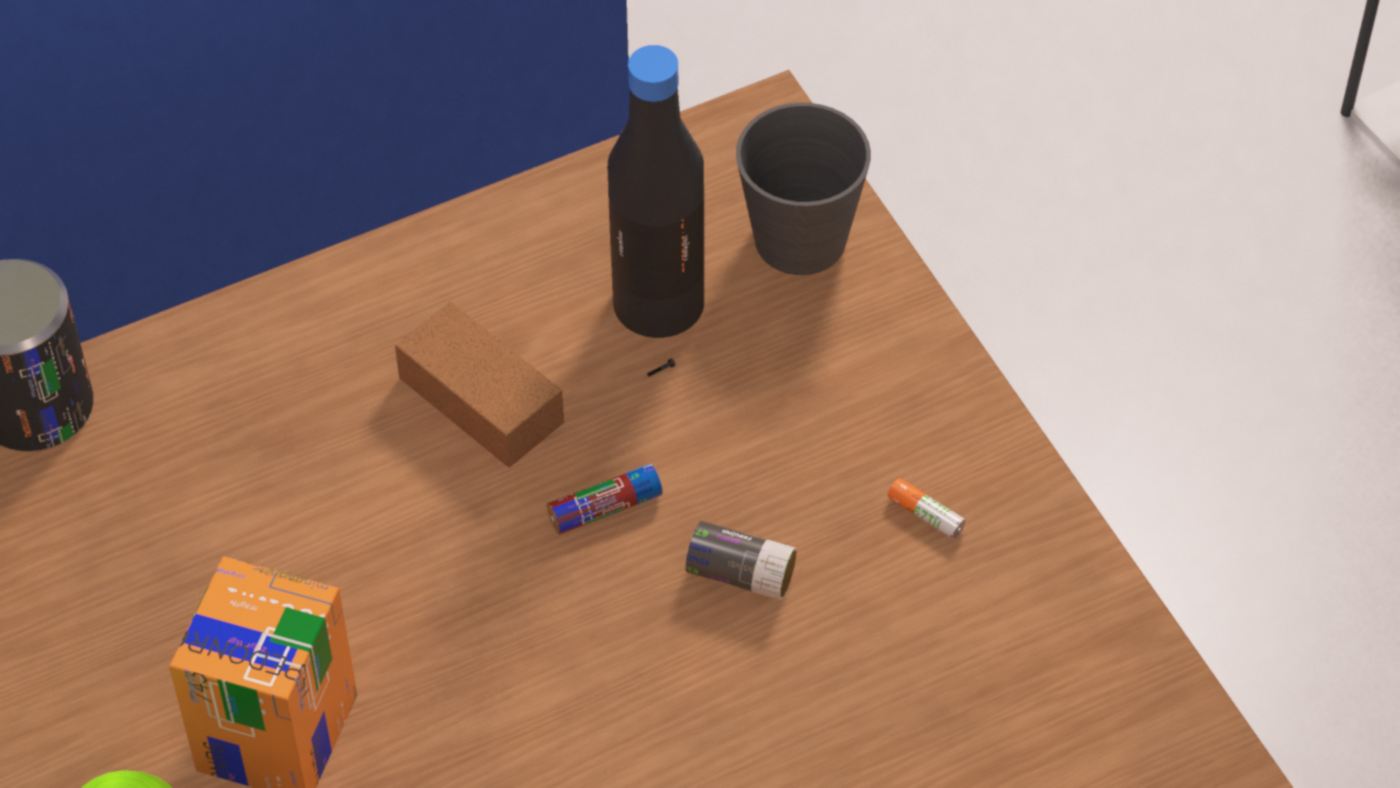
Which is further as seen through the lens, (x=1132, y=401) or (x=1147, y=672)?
(x=1132, y=401)

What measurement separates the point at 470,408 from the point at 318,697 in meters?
0.244

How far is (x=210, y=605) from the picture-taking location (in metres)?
1.833

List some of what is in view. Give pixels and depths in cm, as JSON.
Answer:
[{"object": "bottle", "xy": [656, 205], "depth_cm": 198.4}, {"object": "box", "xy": [480, 384], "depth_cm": 202.6}]

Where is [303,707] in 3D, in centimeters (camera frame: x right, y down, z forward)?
(-22.4, 17.7, 183.1)

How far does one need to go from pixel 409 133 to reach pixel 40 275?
604mm

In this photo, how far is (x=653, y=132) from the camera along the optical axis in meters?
1.951

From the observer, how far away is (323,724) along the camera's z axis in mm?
1880

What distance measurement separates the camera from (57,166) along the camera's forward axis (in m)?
2.387

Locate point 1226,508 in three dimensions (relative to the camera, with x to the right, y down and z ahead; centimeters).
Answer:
(45.7, 9.9, 280.9)

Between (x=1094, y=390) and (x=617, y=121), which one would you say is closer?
(x=617, y=121)

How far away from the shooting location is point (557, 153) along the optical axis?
2.654 meters

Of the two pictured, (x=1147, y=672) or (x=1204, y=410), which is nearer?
(x=1147, y=672)

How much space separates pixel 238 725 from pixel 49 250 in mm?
718

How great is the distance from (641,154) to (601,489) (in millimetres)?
209

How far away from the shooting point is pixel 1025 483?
202.5 centimetres

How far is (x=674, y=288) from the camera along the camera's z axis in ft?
6.740

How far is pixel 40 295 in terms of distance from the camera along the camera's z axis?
1976 mm
